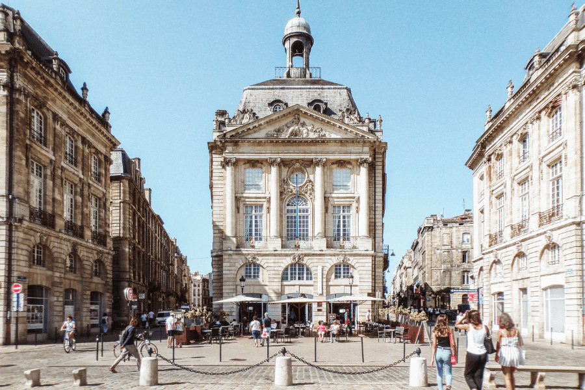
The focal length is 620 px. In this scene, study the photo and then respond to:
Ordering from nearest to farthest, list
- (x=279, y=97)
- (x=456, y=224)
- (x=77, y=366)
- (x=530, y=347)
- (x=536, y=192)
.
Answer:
(x=77, y=366) → (x=530, y=347) → (x=536, y=192) → (x=279, y=97) → (x=456, y=224)

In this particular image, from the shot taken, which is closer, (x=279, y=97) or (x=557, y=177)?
(x=557, y=177)

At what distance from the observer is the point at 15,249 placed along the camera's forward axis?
27.0 m

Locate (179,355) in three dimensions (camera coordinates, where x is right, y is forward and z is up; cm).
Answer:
(-404, 2212, -574)

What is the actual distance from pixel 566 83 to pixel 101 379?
73.9ft

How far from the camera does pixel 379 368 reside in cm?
1688

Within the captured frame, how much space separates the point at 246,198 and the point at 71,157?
13377 millimetres

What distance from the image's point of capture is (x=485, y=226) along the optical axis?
1592 inches

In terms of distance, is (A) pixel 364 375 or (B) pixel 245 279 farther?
(B) pixel 245 279

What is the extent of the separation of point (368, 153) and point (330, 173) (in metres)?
3.07

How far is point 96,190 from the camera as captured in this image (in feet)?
128

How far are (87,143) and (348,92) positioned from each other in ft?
67.6

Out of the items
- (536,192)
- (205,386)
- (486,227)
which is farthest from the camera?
(486,227)

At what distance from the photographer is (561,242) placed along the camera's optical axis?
27297 millimetres

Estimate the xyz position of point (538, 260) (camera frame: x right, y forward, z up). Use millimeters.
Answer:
(11946, 29984, -3172)

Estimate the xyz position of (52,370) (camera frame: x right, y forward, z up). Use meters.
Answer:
(-6.73, 17.31, -4.93)

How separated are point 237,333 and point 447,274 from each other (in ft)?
150

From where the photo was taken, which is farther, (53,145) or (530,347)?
(53,145)

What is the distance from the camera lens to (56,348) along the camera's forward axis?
25.3m

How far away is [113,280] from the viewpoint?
51125 millimetres

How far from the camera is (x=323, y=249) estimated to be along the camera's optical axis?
1706 inches

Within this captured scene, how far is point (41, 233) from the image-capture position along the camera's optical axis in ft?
97.5

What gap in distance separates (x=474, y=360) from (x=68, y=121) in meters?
28.8
